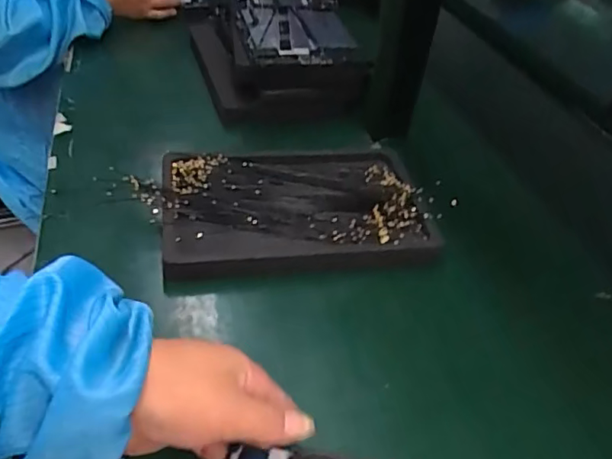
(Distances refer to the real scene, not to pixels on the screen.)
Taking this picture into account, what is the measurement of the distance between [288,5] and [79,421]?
1.861 feet

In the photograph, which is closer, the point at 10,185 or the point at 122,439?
the point at 122,439

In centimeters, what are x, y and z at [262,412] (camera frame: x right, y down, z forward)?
(-2.4, 10.0, 29.5)

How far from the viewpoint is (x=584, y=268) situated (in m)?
0.476

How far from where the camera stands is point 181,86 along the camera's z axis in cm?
89.5

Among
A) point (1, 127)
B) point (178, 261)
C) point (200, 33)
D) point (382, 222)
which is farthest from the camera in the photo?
point (1, 127)

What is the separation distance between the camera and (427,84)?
1.933 ft

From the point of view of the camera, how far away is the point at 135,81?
860 mm

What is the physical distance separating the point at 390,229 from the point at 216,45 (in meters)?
0.455

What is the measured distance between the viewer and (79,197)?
0.499 m

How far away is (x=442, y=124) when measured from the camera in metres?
0.660

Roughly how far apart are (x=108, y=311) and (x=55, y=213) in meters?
0.270

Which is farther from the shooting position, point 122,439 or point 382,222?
point 382,222

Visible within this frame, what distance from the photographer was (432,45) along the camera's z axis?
550 mm

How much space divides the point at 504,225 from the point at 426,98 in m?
0.188

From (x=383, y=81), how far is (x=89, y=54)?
18.66 inches

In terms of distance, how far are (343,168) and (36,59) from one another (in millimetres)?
415

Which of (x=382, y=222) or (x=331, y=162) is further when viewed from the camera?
(x=331, y=162)

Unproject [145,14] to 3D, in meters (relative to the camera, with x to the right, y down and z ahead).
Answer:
(-0.245, -0.327, 0.801)

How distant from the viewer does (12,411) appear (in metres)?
0.249

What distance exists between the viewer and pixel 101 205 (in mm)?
483

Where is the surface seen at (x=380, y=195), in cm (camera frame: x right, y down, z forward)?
(7.2, -3.3, 51.5)

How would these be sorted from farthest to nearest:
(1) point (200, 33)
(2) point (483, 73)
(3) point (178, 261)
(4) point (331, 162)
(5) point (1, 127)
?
(5) point (1, 127), (1) point (200, 33), (2) point (483, 73), (4) point (331, 162), (3) point (178, 261)
